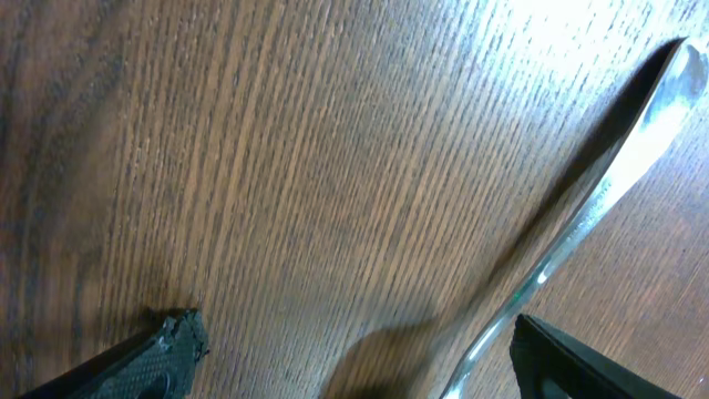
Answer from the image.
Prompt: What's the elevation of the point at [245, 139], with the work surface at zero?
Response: approximately 0.0 centimeters

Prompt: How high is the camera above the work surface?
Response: approximately 8.8 centimeters

